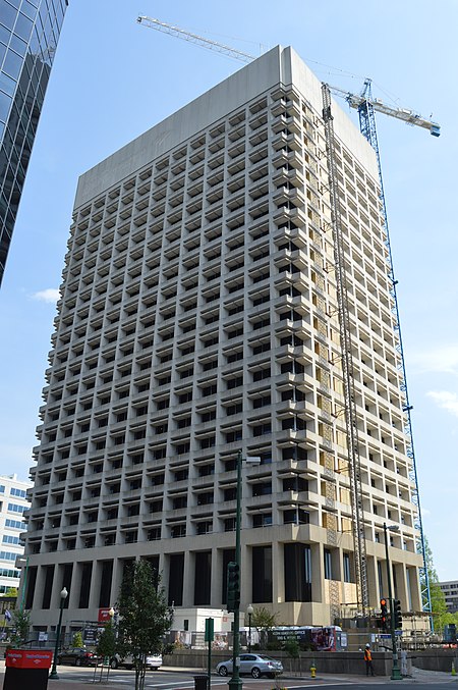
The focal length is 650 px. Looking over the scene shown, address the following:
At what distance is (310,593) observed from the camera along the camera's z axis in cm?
5978

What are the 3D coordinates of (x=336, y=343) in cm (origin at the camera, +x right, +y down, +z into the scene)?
(1239, -12, 7475)

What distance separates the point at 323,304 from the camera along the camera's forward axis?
74438 mm

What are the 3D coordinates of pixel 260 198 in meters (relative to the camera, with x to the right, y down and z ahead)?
(3.79, -17.90, 79.12)

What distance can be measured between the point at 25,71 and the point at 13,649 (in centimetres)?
3000

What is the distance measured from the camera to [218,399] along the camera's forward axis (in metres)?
70.6

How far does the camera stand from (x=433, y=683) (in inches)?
1356

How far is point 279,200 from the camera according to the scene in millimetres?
75875

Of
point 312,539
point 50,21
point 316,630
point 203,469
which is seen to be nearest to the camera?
point 50,21

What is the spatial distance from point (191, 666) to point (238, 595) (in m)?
27.1

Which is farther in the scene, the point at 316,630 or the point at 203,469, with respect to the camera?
the point at 203,469

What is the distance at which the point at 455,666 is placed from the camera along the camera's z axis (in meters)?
43.7

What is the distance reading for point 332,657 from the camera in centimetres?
4234

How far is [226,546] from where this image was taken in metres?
63.3

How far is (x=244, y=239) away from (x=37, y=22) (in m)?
43.8

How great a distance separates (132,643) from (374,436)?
57859mm

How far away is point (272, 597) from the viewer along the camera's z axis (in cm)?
5950

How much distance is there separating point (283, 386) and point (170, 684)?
37.1 metres

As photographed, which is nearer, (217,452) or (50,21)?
(50,21)

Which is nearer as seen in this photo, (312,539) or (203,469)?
(312,539)

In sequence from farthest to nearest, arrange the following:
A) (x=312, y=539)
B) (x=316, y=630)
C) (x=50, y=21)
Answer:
(x=312, y=539), (x=316, y=630), (x=50, y=21)

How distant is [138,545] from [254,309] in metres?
28.9

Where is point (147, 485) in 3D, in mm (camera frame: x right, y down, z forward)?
(-9310, 15961, 73625)
